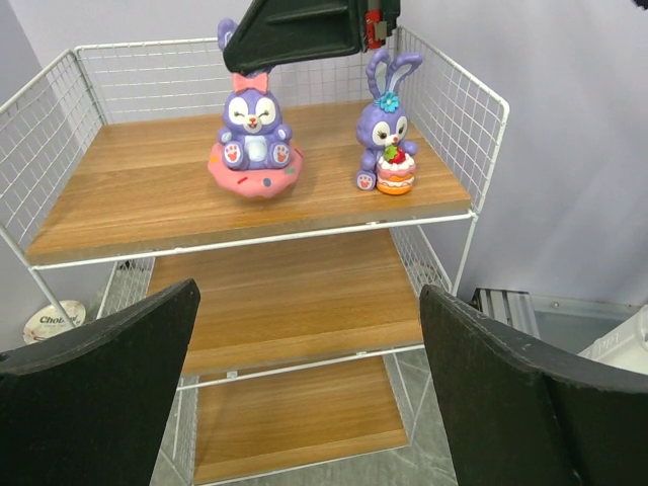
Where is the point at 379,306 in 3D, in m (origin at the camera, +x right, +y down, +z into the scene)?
(0.058, 0.062, 0.409)

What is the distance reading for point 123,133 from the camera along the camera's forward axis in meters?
0.364

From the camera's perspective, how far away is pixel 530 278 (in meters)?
0.709

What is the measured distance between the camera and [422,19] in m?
0.463

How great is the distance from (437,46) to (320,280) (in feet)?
1.045

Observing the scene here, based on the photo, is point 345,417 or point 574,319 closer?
point 345,417

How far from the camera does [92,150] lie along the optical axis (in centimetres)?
34.0

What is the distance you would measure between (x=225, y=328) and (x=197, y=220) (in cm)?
17.1

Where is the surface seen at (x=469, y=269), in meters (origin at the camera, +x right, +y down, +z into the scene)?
(0.265, 0.044, 0.715)

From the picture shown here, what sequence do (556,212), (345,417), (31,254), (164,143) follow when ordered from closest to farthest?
(31,254)
(164,143)
(345,417)
(556,212)

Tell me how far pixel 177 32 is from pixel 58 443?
0.569 metres

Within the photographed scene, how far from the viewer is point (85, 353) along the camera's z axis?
8.2 cm

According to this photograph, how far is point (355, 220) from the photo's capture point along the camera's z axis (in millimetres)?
265

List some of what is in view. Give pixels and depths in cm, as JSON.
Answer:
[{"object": "donut bunny", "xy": [253, 132], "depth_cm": 24.2}, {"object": "shelf", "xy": [132, 192], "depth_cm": 28.8}]

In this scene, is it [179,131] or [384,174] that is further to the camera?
[179,131]

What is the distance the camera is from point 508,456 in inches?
3.06

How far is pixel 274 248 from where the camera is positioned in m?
0.484

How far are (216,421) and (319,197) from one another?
436mm
